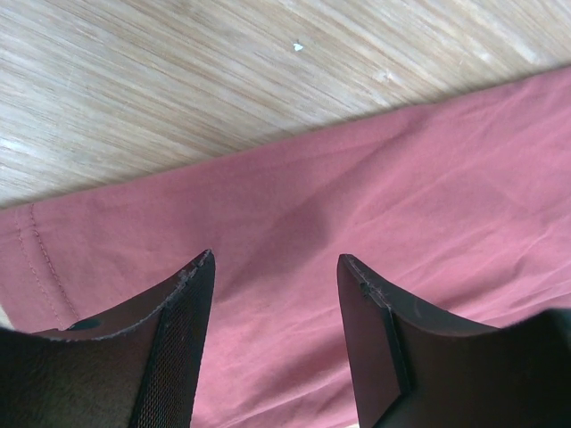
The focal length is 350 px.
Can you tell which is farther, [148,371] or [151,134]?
[151,134]

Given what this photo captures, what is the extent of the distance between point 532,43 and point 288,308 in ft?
0.601

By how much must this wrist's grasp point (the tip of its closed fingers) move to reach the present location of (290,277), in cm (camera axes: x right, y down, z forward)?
(0.5, 1.5, 3.7)

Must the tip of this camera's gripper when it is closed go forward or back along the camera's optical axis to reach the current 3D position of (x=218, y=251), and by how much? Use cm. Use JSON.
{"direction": "forward", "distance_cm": 2.1}

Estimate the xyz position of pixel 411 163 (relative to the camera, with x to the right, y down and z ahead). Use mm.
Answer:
(64, -27, 179)

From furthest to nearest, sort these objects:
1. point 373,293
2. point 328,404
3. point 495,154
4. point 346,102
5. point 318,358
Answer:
point 328,404 → point 318,358 → point 495,154 → point 346,102 → point 373,293

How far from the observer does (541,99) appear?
0.604 ft

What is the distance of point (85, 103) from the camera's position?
13.3cm

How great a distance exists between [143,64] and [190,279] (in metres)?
0.085

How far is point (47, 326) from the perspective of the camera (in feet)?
0.535

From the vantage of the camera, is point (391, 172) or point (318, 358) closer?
point (391, 172)

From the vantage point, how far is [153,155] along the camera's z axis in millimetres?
147

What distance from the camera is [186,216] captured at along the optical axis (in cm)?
16.0

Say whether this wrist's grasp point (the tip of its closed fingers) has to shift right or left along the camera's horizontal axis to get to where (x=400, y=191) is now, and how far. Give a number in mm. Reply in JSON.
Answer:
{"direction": "right", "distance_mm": 63}

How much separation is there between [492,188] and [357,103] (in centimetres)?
10.1

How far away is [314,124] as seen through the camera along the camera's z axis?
0.159 metres

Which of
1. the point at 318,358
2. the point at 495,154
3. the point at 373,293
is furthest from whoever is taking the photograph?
the point at 318,358

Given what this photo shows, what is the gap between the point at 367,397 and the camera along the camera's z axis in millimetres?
102

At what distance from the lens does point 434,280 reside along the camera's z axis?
0.214m

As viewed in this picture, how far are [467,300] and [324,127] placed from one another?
15.6 centimetres

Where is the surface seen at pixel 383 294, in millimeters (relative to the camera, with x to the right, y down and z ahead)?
(27, 22, 96)

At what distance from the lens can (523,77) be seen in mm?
177

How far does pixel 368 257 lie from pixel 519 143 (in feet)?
0.343

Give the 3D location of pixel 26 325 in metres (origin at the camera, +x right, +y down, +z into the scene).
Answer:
(-0.120, 0.051, 0.160)

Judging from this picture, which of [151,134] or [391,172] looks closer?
[151,134]

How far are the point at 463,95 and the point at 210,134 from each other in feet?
0.410

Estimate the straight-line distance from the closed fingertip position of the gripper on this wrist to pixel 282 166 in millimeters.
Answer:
43
